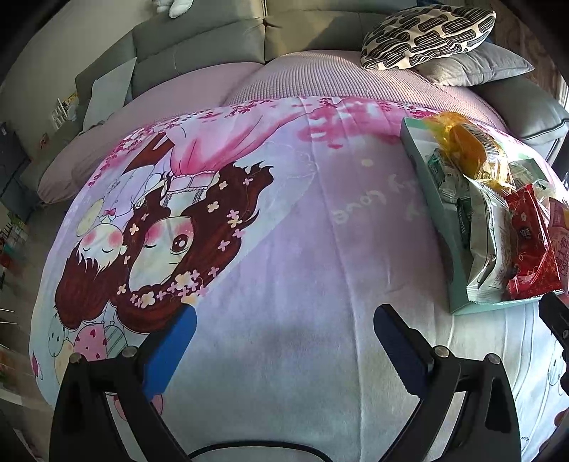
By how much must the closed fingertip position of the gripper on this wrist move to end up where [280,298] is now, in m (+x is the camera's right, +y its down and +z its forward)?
(-0.002, 0.004, 0.024)

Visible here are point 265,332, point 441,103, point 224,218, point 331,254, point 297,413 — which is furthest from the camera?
point 441,103

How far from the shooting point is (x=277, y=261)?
0.169 meters

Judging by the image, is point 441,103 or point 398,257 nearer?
point 398,257

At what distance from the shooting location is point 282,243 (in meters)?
0.177

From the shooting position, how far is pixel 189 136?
0.292 m

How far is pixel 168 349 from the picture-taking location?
2.98 inches

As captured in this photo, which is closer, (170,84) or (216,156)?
(216,156)

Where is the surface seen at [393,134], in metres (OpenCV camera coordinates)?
(0.144, -0.145, 0.235)

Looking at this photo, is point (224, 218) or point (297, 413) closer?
point (297, 413)

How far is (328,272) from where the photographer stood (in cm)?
15.8

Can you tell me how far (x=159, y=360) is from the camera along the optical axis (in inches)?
2.60

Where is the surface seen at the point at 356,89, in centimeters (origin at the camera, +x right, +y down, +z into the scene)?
(14.3, -30.5, 33.2)

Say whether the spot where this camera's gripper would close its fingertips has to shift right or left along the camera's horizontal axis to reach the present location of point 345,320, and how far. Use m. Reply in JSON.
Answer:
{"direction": "right", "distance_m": 0.043}

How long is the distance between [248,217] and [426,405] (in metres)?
0.187

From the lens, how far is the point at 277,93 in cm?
36.0

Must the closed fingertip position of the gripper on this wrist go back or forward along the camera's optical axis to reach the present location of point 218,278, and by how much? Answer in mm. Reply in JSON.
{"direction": "forward", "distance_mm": 39}

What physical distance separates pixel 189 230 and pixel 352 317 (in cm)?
16.5

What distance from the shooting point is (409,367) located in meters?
0.067

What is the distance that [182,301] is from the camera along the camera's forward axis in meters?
0.163

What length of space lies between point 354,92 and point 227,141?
10.66 inches

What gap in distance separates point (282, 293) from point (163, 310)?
10.3 cm

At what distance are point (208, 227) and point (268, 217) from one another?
0.192ft

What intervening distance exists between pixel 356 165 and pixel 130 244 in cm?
26.6

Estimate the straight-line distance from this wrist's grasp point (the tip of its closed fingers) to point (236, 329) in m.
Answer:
0.045

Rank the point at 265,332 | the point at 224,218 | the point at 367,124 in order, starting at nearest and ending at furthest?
the point at 265,332 → the point at 224,218 → the point at 367,124

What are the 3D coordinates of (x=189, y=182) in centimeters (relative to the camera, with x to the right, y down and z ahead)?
(-11.1, -7.4, 23.5)
